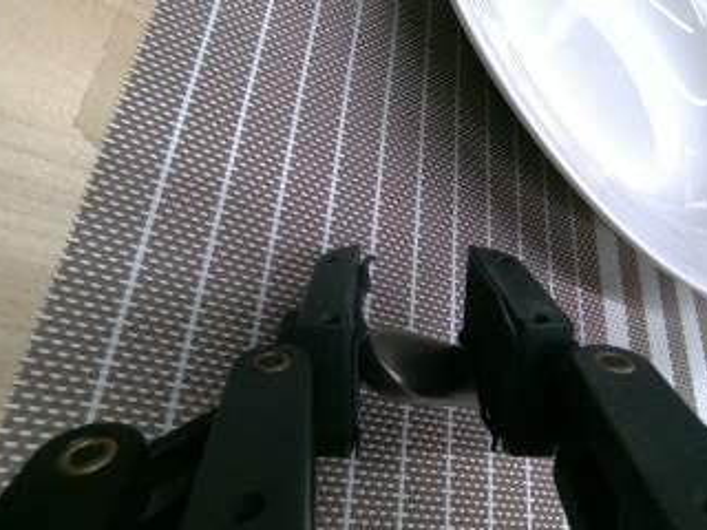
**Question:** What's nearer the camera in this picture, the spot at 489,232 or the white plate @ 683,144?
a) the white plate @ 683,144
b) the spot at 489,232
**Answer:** b

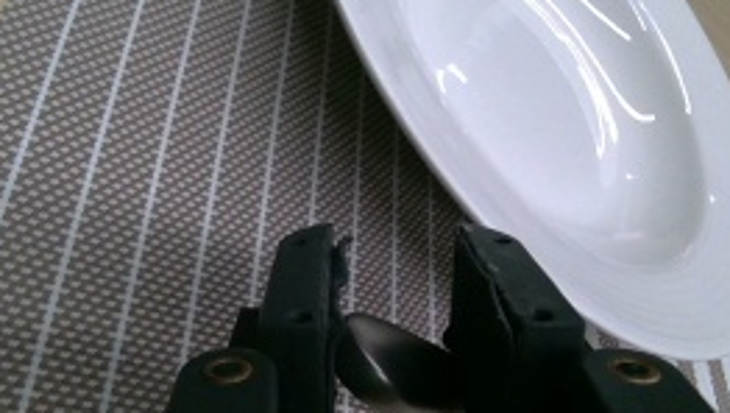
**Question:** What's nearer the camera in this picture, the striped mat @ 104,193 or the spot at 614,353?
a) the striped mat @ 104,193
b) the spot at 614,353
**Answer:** b

